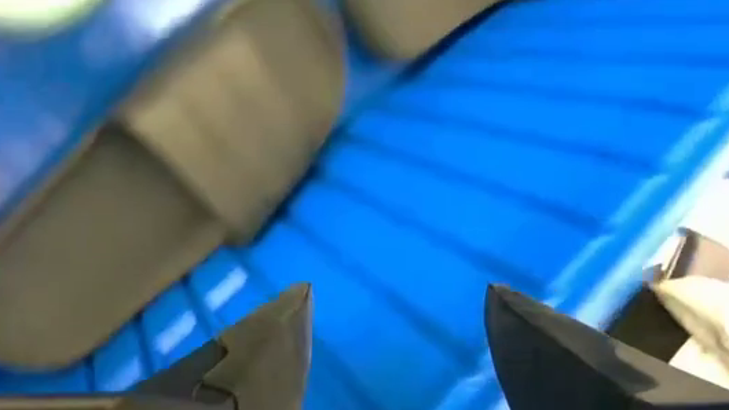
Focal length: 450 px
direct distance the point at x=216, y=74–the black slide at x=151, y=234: 3.5 inches
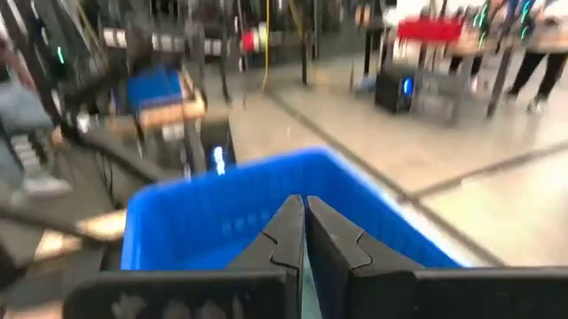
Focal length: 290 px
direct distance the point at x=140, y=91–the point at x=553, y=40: 148.0 inches
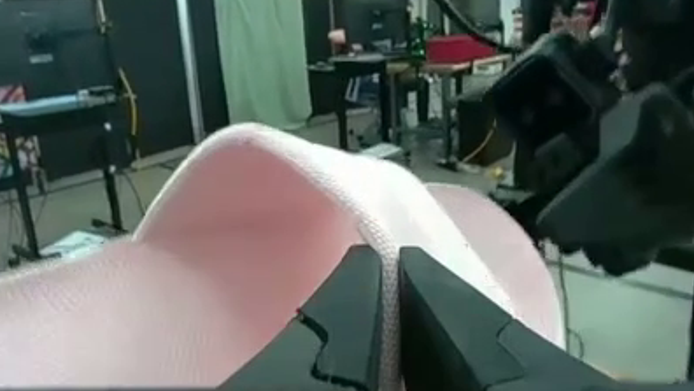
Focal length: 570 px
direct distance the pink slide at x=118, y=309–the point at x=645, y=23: 11.4 inches
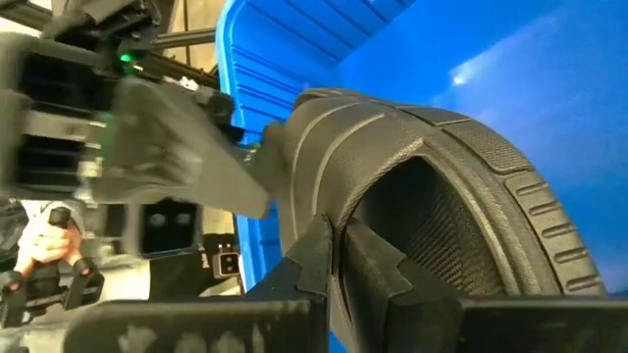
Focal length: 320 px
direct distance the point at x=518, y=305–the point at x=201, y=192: 5.0 inches
